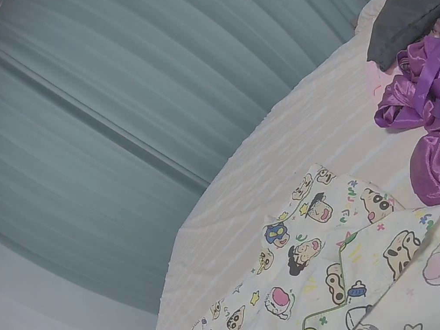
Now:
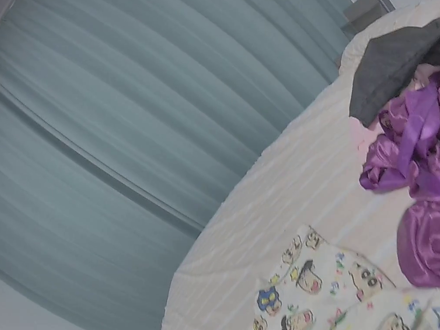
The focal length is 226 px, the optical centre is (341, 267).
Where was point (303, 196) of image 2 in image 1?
[315, 141]
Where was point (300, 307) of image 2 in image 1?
[309, 236]
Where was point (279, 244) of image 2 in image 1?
[289, 185]
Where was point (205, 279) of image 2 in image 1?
[210, 228]
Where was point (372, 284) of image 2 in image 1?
[383, 207]
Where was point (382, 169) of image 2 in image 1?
[398, 107]
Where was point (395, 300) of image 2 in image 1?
[406, 219]
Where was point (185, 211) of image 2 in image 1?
[191, 168]
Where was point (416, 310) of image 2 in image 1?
[428, 222]
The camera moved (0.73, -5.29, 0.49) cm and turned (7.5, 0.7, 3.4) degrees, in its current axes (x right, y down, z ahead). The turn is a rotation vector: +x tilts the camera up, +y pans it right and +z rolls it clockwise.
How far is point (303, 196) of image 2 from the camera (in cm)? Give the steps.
Same point in image 1: (315, 141)
Lens distortion: too large to triangulate
Estimated depth ≈ 46.6 cm
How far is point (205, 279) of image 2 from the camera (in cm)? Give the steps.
Same point in image 1: (210, 228)
Lens distortion: too large to triangulate
Estimated depth ≈ 68.7 cm
